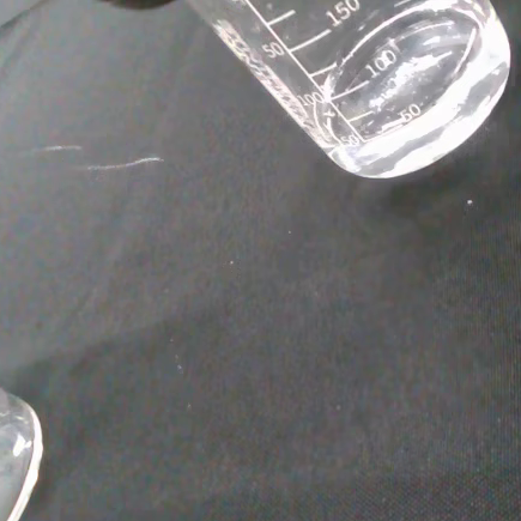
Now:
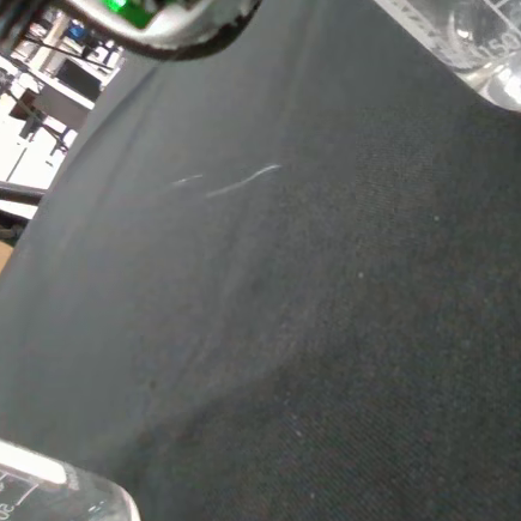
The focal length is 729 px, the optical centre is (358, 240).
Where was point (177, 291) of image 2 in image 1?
[61, 249]
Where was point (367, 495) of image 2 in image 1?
[229, 405]
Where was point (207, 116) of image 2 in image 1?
[84, 91]
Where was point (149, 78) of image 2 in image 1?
[8, 25]
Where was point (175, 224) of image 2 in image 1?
[53, 188]
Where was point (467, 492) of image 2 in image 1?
[293, 403]
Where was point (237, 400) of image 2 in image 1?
[126, 341]
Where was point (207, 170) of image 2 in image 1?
[87, 145]
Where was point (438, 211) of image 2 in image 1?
[291, 228]
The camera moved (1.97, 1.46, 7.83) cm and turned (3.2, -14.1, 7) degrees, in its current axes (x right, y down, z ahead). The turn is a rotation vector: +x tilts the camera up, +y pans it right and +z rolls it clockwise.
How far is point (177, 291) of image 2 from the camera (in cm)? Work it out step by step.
Same point in image 1: (61, 249)
Lens distortion: small
Without the rotation = (61, 249) rotated by (-3.2, 14.1, -7) degrees = (259, 311)
Shift in x = 259 - 177 = 82 px
Pixels from centre = 259 - 358 = -99 px
Depth = (focal length * move right - pixels from centre * move ahead) / shift = (729 * 1.97 - (-99) * 7.83) / 82 = (1436.13 - (-775.17)) / 82 = 2211.3 / 82 = 27.0 cm
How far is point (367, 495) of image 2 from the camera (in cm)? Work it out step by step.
Same point in image 1: (229, 405)
Lens distortion: small
Without the rotation = (229, 405) rotated by (-3.2, 14.1, -7) degrees = (433, 450)
Shift in x = 433 - 367 = 66 px
Pixels from centre = 433 - 358 = 75 px
Depth = (focal length * move right - pixels from centre * move ahead) / shift = (729 * 1.97 - 75 * 7.83) / 66 = (1436.13 - 587.25) / 66 = 848.88 / 66 = 12.9 cm
